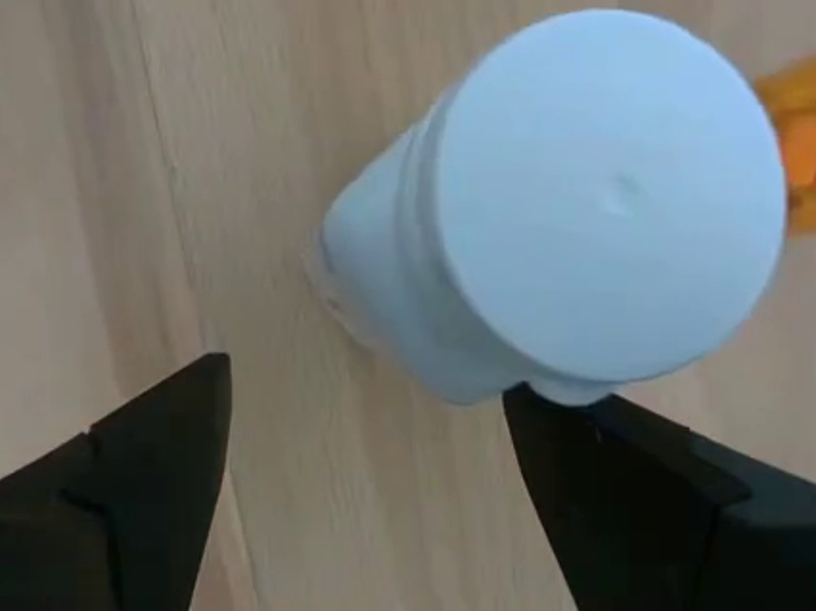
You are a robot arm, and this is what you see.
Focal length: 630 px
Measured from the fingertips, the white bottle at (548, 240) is 0.05 meters away.
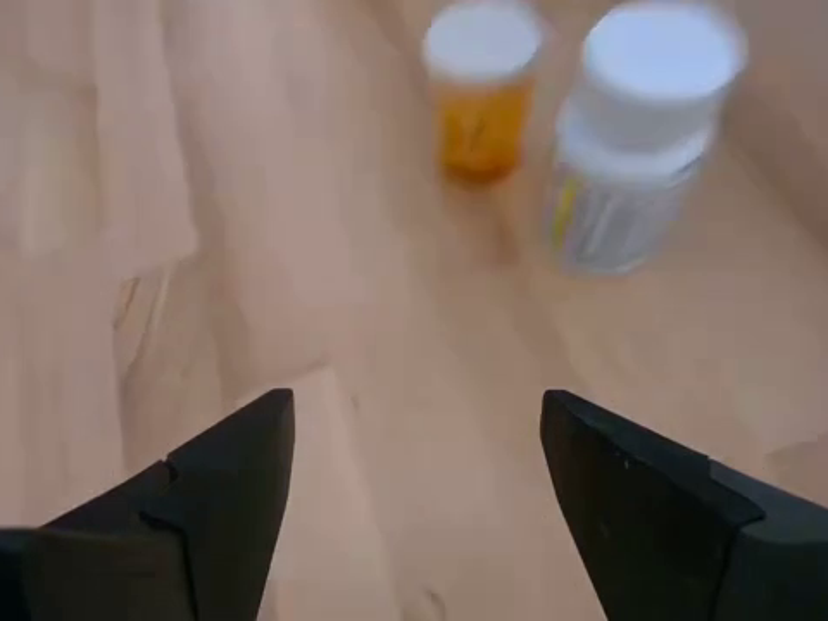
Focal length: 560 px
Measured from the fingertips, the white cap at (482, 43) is 0.16 meters away.
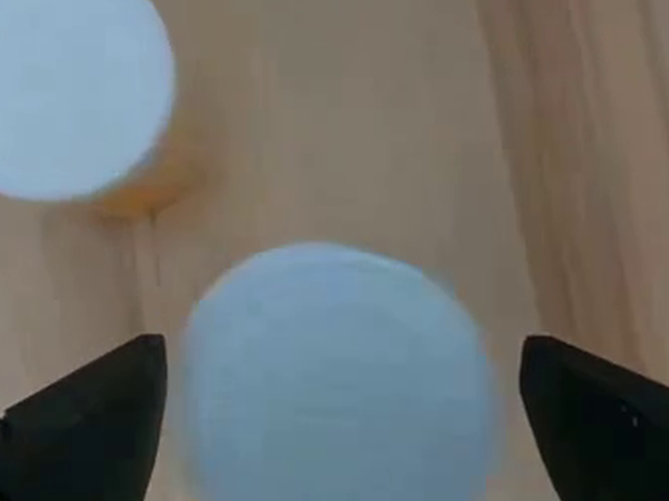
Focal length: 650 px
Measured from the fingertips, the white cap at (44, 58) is 0.08 meters away.
